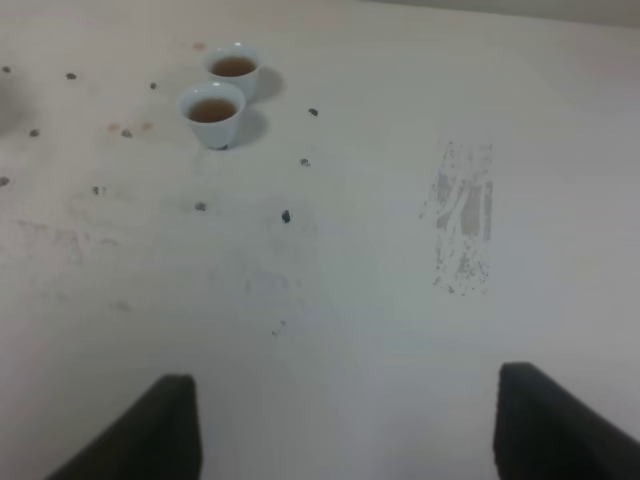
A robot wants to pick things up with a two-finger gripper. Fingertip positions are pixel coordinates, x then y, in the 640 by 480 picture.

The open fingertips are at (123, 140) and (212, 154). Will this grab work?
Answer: No

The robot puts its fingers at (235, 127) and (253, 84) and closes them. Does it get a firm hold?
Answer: No

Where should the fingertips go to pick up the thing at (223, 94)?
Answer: [[169, 130], [258, 117]]

